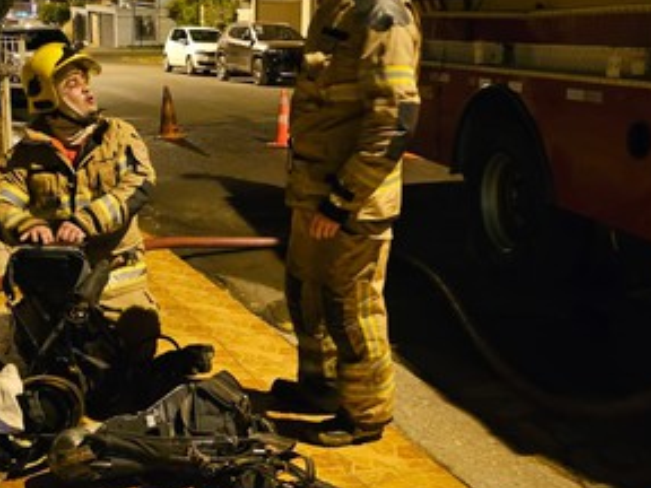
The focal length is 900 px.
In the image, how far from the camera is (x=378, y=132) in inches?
129

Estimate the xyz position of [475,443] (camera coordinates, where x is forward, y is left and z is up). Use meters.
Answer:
(3.82, -0.60, -0.81)

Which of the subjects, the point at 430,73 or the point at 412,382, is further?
the point at 430,73

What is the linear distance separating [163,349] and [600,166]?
256cm

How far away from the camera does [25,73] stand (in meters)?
3.40

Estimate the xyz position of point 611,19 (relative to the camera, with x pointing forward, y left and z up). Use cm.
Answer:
(513, -159, 126)

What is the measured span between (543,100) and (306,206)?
8.30ft

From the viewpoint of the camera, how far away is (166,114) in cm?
1297

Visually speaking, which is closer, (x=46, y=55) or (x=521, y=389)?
(x=46, y=55)

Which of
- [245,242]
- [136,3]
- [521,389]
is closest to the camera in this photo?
[521,389]

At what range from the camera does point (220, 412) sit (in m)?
3.22

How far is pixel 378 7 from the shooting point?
3.26m

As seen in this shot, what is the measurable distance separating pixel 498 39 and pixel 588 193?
5.25ft

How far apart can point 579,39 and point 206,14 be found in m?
45.6

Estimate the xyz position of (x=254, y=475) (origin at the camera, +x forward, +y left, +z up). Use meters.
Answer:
(3.04, 0.24, -0.77)

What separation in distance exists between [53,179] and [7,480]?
44.7 inches

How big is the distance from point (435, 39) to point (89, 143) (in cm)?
432

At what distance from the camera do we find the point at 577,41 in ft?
17.8

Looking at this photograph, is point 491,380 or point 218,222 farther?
point 218,222

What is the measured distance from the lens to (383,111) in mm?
3249

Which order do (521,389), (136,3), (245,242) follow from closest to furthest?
(521,389) → (245,242) → (136,3)

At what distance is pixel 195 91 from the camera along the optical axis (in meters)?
21.5

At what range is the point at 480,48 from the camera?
21.3ft
